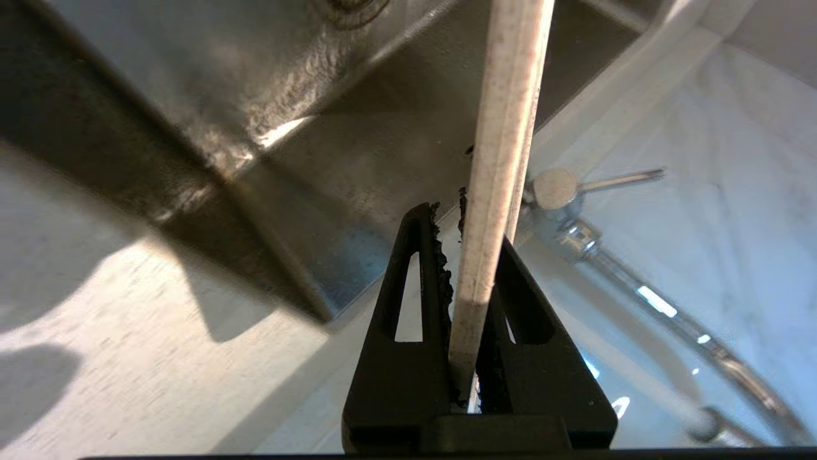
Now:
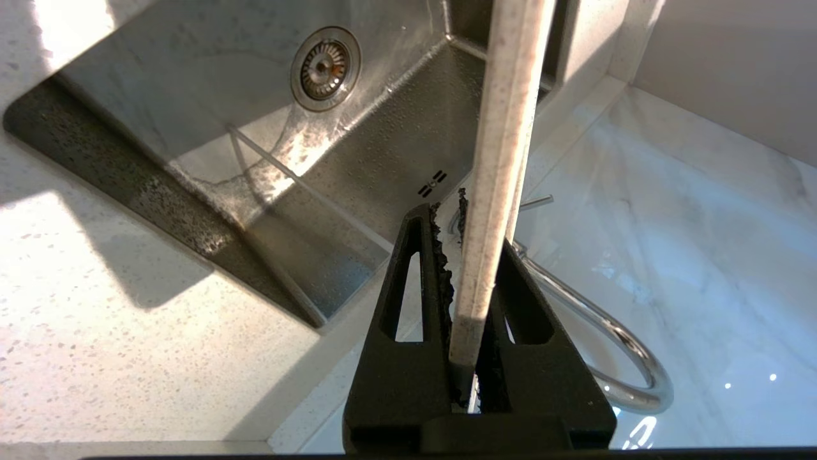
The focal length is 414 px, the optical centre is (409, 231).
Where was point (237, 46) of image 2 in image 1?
out of view
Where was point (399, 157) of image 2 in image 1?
[442, 103]
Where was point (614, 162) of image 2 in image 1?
[703, 136]
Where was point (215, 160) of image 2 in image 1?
[193, 79]
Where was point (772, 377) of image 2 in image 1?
out of view
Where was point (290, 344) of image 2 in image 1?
[289, 351]
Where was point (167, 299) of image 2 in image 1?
[78, 310]
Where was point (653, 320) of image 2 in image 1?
[747, 339]
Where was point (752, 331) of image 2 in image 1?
out of view
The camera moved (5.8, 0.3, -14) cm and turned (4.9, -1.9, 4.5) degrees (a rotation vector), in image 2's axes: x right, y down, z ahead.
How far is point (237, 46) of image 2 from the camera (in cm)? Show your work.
In image 1: out of view, so can't triangulate
Estimated depth ≈ 44.3 cm
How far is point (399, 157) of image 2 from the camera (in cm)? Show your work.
In image 1: (442, 103)
Lens distortion: small
Corrected for the turn = (442, 103) rotated by (-4.9, 1.9, -4.5) degrees = (446, 138)
Parallax in x = 446 - 399 = 47 px
Pixels from centre = 446 - 409 = 37 px
Depth = (focal length × move right - pixels from centre × move ahead) / parallax = (414 × 5.8 - 37 × (-14)) / 47 = (2401.2 - (-518)) / 47 = 2919.2 / 47 = 62.1 cm
